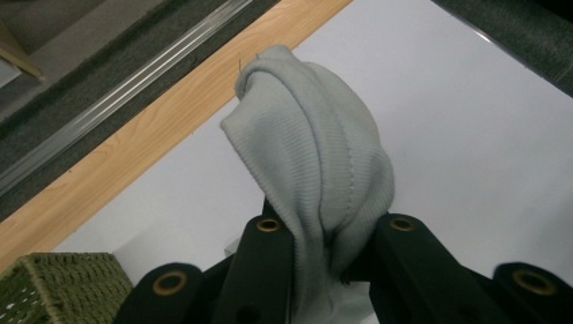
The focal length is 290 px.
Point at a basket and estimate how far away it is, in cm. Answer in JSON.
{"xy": [62, 288], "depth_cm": 26.9}
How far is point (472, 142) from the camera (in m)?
0.375
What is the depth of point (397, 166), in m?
0.374
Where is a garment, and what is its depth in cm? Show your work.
Pixel: (299, 127)
Endpoints: (266, 196), (384, 152)
Size in pixels = √((384 - 266)² + (196 - 152)²) = 126 px
Physical size ≈ 3.4 cm
Distance = focal length · physical size / size in pixels = 290 · 3.4 / 126 = 7.8 cm
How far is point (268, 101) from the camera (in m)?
0.081
